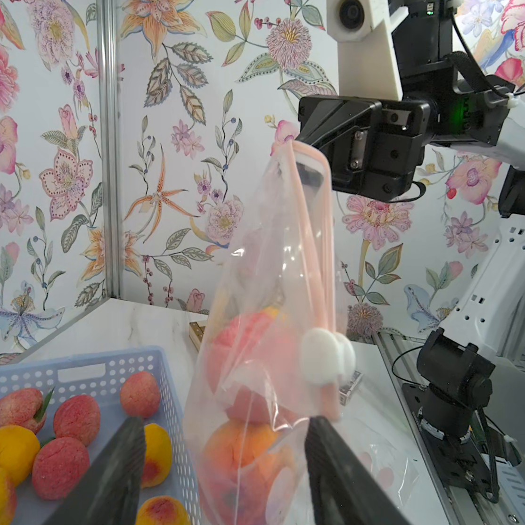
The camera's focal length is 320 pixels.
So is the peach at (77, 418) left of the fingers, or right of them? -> left
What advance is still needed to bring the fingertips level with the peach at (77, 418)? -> 21.6 cm
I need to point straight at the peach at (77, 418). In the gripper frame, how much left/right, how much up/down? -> 19.2 cm left / 27.2 cm down
